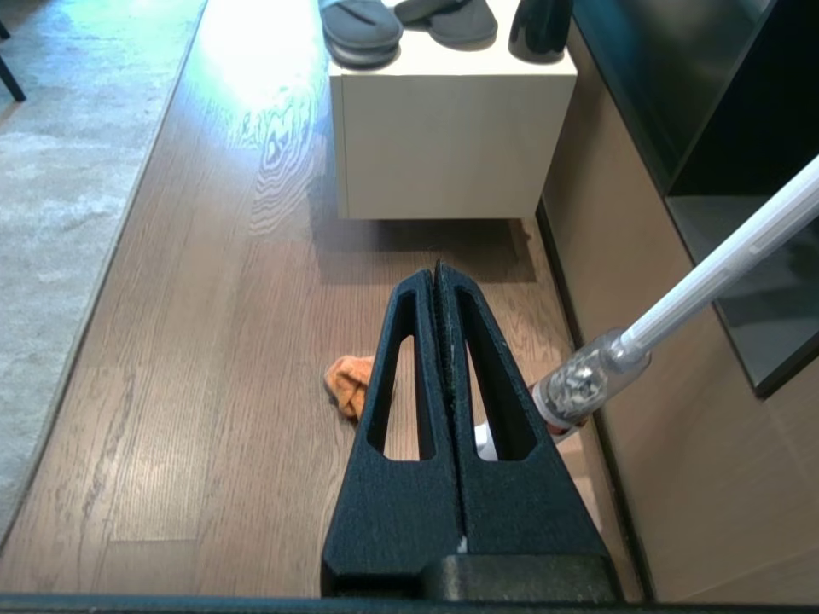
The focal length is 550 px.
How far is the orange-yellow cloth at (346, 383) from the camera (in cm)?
87.6
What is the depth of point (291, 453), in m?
0.875
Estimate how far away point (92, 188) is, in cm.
124.1
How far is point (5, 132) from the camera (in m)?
1.359
